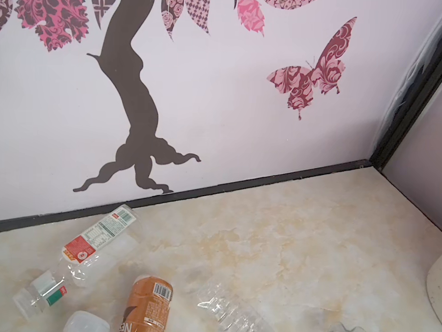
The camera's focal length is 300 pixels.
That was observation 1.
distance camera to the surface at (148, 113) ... 52.3 cm
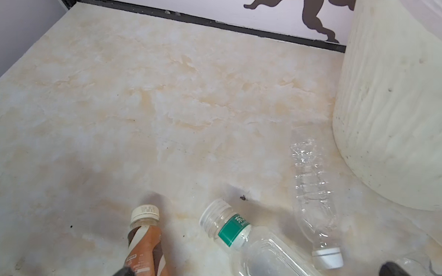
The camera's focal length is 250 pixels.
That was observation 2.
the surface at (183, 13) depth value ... 57.5 cm
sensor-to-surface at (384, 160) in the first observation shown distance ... 82.6 cm
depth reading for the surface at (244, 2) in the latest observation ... 48.9 cm
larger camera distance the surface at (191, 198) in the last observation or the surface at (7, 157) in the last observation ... the surface at (7, 157) in the last observation
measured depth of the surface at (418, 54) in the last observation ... 14.3 cm
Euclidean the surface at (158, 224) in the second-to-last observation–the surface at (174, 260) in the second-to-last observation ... 7.9 cm
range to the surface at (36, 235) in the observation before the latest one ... 47.3 cm
